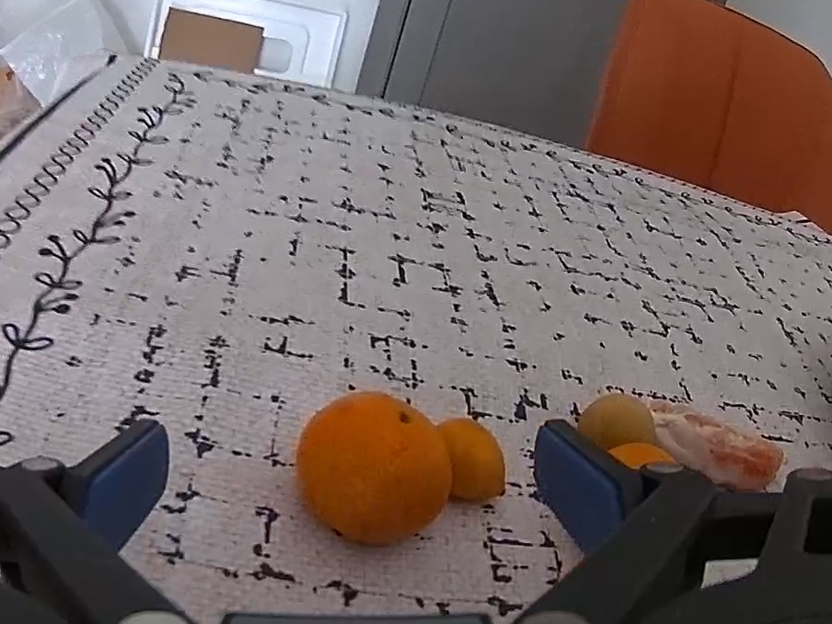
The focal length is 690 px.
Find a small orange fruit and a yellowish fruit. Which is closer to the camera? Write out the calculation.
Small orange fruit: at (374, 465), depth: about 16.4 cm
Yellowish fruit: at (615, 419), depth: about 21.8 cm
Compare the depths: 16.4 < 21.8
Closer to the camera: small orange fruit
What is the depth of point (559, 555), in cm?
18.7
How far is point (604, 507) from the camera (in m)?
0.103
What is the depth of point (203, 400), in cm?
20.1
